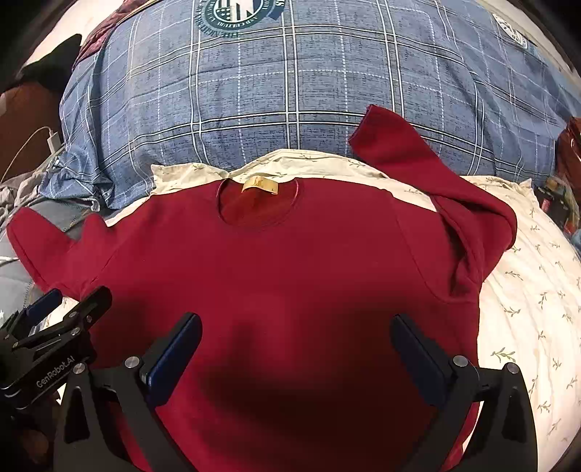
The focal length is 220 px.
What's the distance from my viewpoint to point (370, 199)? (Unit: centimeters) About 23.1 centimeters.
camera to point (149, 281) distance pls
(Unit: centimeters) Approximately 17.7 centimeters.
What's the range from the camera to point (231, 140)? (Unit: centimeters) Estimated at 30.6 centimeters.
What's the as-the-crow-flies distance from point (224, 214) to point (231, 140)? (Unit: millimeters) About 145 millimeters.
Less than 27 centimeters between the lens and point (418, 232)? Yes
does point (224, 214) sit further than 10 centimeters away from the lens Yes
